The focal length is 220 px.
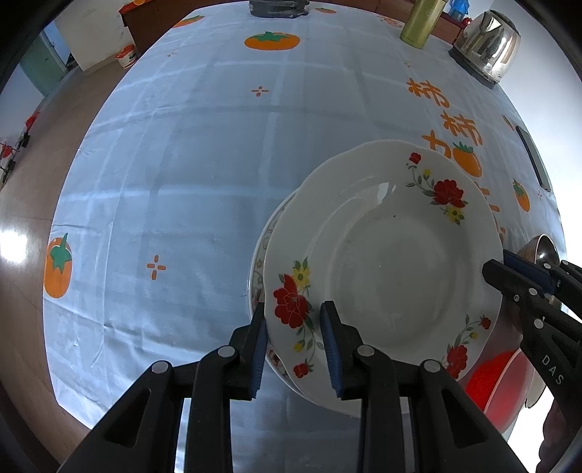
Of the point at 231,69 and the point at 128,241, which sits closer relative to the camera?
the point at 128,241

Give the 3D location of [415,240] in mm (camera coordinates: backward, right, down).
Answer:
(-139, 84, -7)

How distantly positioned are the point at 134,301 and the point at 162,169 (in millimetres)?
130

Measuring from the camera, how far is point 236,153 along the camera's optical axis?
0.19 metres

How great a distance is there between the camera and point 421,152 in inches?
4.55

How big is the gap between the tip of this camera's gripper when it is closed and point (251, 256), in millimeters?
60

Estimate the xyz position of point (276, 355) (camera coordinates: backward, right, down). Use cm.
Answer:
(-10.3, -0.8, 5.2)

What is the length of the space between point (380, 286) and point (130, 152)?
285 mm

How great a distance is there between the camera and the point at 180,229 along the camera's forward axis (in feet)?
0.57

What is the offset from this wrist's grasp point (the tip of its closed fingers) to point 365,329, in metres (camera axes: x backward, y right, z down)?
(-0.003, 0.047, 0.016)

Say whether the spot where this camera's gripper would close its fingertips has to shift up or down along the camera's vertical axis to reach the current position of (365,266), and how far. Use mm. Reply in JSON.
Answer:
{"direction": "up", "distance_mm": 25}

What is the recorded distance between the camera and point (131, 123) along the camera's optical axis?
0.20m

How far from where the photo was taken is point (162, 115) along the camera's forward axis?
200 millimetres

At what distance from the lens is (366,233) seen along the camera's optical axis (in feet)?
0.45

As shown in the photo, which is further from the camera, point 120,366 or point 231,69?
point 231,69

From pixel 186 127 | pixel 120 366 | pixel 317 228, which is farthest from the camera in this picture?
pixel 186 127

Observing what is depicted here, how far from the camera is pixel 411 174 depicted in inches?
4.85

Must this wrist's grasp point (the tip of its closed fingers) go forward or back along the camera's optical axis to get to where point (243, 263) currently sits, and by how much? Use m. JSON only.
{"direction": "forward", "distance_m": 0.040}

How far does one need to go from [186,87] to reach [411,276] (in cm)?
33.2

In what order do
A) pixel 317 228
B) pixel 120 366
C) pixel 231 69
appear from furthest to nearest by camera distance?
1. pixel 231 69
2. pixel 120 366
3. pixel 317 228

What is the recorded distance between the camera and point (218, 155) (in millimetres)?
189

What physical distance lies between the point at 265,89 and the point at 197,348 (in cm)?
27.6

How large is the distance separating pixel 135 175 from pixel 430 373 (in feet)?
0.91

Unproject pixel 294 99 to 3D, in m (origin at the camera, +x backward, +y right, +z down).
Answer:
(-0.208, 0.001, -0.169)

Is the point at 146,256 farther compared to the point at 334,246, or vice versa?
the point at 146,256

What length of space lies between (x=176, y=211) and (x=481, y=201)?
0.808 feet

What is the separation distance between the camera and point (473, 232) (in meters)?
0.12
